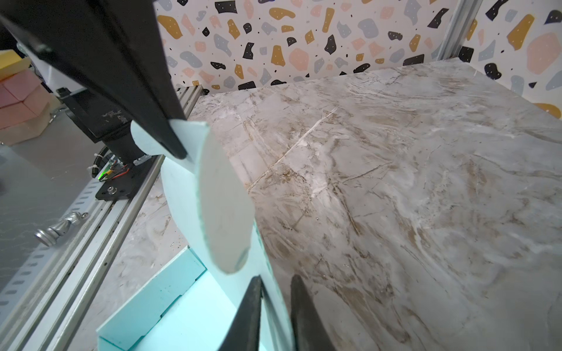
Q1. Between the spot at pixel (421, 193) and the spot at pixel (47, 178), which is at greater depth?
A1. the spot at pixel (47, 178)

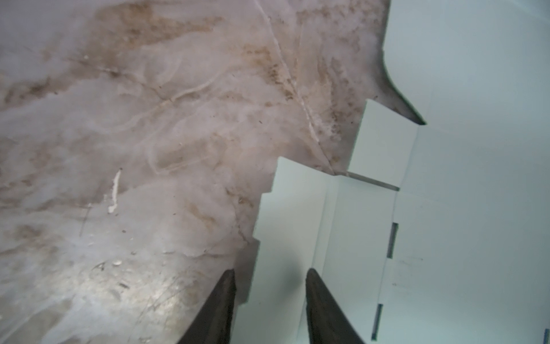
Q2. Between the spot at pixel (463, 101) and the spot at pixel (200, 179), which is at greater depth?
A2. the spot at pixel (463, 101)

